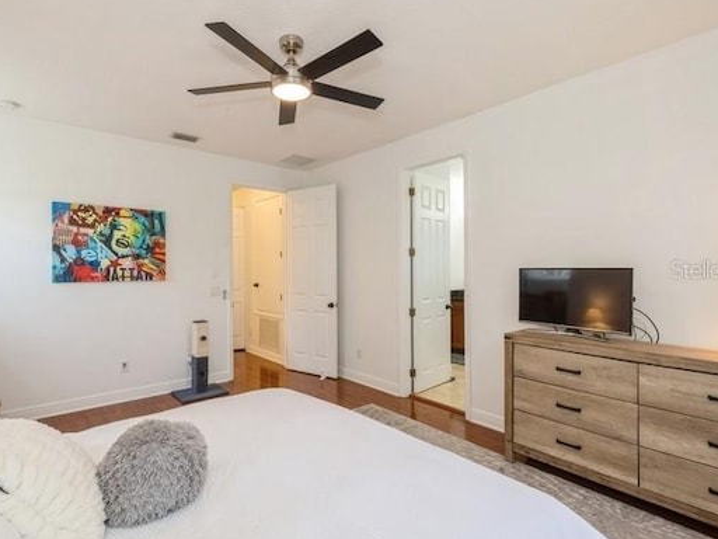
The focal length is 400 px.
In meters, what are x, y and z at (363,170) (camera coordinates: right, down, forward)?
(0.04, -1.12, 4.56)

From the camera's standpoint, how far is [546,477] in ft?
8.59

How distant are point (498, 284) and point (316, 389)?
224 centimetres

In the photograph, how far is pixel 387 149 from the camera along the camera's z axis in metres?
4.28

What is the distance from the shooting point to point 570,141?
2.98 m

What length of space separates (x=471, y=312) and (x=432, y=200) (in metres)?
1.50

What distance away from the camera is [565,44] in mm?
2475

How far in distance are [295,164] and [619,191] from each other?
3.44 m

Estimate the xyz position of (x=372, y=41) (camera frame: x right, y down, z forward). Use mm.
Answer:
(54, -1037, 1827)

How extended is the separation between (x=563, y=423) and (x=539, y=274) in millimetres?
986

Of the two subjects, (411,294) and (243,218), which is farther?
(243,218)

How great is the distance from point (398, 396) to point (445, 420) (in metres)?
0.69

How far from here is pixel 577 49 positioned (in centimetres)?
254

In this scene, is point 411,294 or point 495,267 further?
point 411,294

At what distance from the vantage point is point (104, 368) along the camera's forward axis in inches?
144

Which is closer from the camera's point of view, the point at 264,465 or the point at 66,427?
the point at 264,465

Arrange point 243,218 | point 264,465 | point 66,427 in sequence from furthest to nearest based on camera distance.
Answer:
point 243,218 → point 66,427 → point 264,465

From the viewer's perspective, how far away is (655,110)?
2.62 m

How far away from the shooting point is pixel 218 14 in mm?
2024

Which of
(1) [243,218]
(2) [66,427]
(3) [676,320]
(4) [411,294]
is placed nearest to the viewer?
(3) [676,320]

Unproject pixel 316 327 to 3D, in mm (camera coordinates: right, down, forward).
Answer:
(-541, 718, 4882)

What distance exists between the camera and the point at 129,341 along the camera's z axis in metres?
3.81

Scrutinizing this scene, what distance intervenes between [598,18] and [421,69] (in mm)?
969
